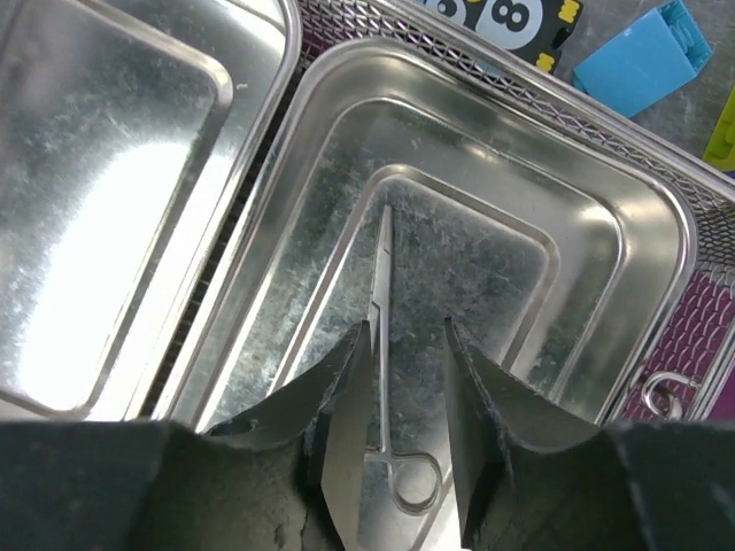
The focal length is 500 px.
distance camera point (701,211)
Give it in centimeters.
16.9 centimeters
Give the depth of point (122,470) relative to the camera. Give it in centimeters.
3.7 centimeters
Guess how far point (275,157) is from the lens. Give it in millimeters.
180 millimeters
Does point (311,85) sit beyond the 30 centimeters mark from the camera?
no
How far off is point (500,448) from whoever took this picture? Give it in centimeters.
8.1 centimeters
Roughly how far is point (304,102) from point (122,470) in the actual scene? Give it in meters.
0.161 meters
